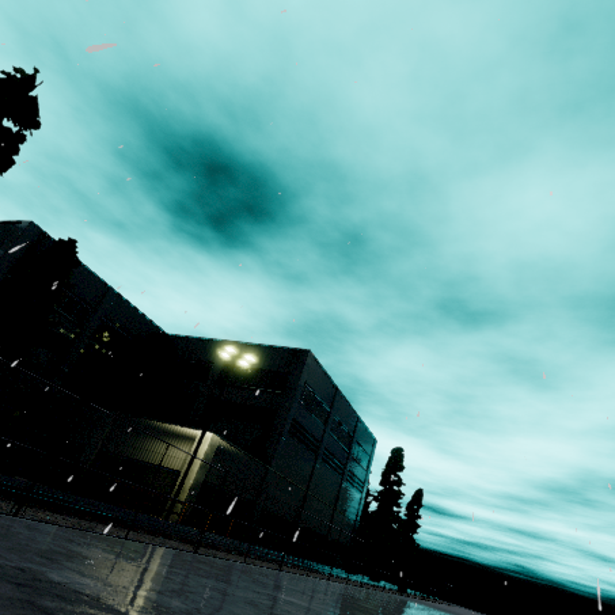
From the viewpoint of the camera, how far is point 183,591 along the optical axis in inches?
200

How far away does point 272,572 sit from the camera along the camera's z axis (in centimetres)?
1257

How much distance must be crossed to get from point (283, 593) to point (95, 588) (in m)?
5.03

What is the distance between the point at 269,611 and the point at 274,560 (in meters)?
13.3

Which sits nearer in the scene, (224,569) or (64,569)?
(64,569)

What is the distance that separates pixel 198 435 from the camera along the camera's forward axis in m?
27.1

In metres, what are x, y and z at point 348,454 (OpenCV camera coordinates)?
(4.74, 16.30, 47.49)

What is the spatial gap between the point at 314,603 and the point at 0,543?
545 centimetres

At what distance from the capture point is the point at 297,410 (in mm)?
36699

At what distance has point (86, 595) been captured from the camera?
3.57 m

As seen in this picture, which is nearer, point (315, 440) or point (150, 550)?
point (150, 550)

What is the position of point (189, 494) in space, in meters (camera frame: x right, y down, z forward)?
(-6.51, 10.72, 25.36)

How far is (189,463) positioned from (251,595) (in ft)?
63.7

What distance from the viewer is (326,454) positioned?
4245 centimetres

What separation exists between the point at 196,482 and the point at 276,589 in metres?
19.1

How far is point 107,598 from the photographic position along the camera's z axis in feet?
12.1

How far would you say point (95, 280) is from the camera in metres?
37.9

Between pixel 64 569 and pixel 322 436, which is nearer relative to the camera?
pixel 64 569

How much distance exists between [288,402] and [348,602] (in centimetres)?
2503

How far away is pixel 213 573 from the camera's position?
7744 mm

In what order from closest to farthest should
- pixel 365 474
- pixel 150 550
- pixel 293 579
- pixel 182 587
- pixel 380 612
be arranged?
pixel 182 587
pixel 150 550
pixel 380 612
pixel 293 579
pixel 365 474

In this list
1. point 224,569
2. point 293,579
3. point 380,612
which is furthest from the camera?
point 293,579

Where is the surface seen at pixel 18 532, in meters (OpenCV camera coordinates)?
(-3.49, 2.78, 5.68)
